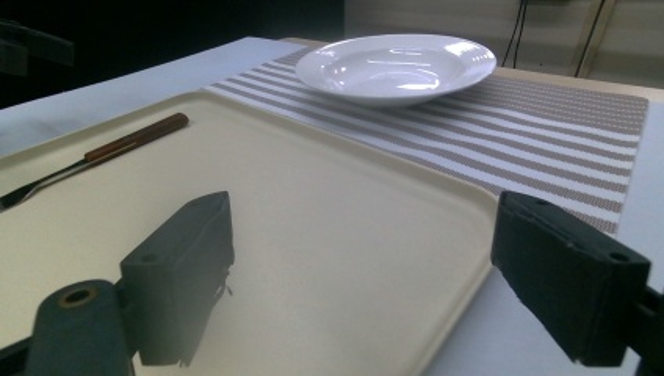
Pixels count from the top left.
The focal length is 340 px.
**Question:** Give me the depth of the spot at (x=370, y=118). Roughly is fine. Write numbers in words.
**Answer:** Thirty-three centimetres

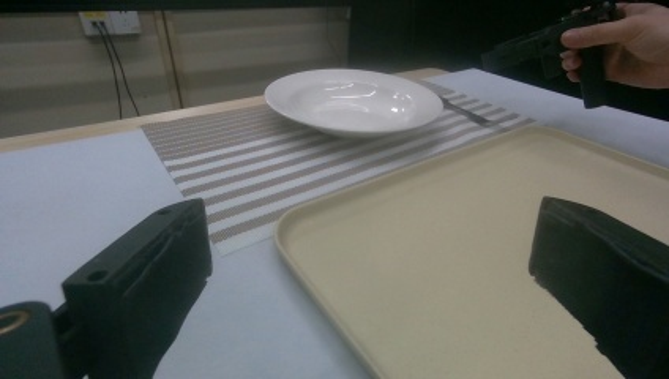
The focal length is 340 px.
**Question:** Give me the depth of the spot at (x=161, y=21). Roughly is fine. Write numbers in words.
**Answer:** One hundred twenty-six centimetres

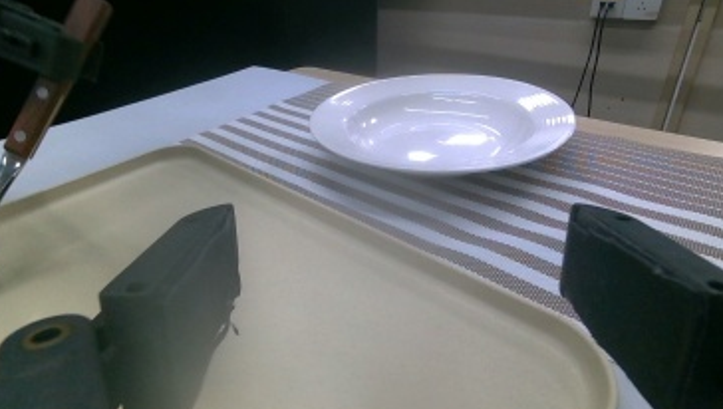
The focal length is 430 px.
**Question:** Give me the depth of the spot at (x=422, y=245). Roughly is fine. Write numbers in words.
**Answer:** Twenty-six centimetres

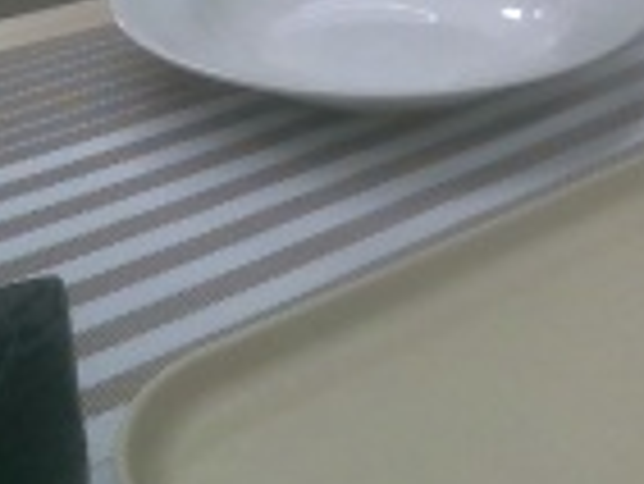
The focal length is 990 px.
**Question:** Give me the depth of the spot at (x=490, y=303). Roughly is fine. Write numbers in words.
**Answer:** Twenty-seven centimetres

